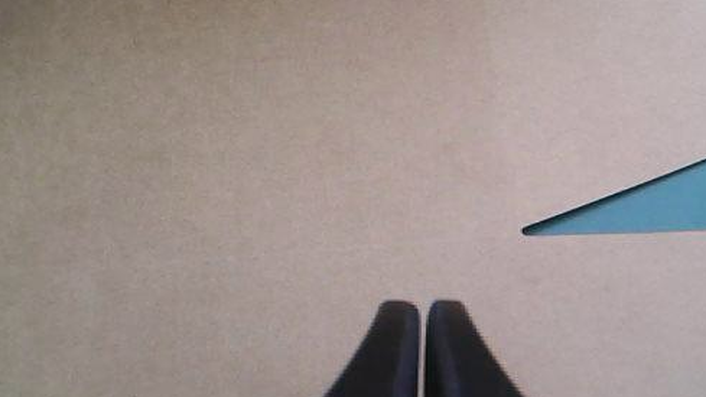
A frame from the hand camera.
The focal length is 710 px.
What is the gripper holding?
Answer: Nothing
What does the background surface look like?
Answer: Plain, flat and beige-brown, like cardboard
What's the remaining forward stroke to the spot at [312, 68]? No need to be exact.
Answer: about 157 mm
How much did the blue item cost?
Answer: Can't tell from the photo
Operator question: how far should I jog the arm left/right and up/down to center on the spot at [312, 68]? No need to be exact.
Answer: left 39 mm and up 13 mm
